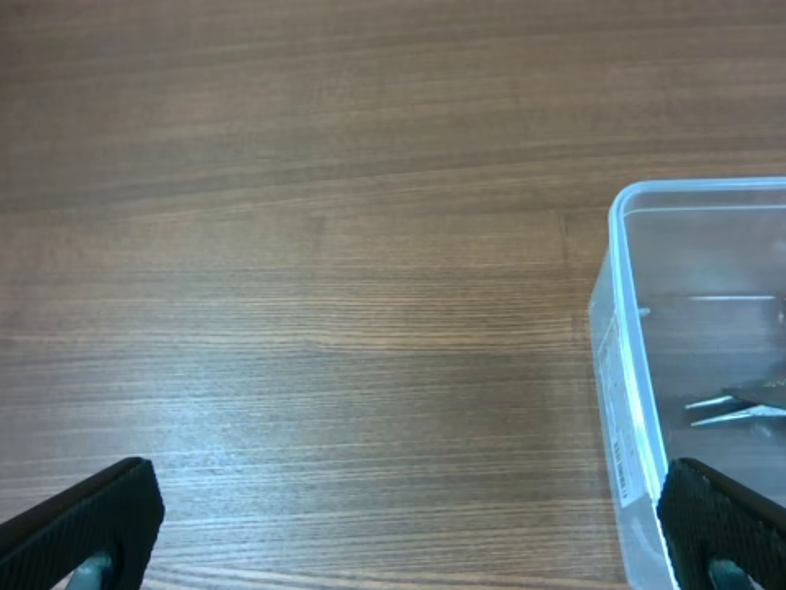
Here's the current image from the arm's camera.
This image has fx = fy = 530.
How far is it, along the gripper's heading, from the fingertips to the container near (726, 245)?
roughly 19.2 centimeters
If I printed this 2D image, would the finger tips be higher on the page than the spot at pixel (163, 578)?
yes
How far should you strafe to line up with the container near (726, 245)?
16.5 centimeters right
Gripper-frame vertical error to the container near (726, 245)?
2.6 centimeters down
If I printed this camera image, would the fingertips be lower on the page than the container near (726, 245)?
yes
